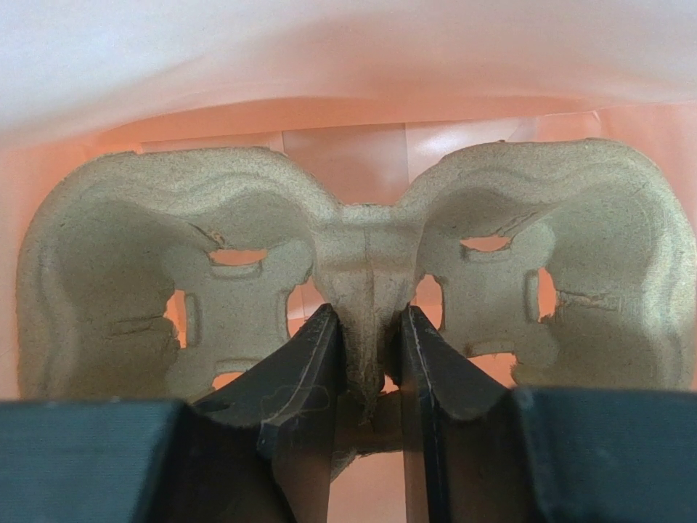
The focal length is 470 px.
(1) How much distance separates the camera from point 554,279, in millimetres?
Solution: 177 mm
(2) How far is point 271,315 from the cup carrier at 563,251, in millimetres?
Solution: 111 mm
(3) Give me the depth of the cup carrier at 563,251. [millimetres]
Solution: 173 mm
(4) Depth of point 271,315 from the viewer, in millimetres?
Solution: 167 mm
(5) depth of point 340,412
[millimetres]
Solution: 124 mm
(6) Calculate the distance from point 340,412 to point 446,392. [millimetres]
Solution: 53 mm
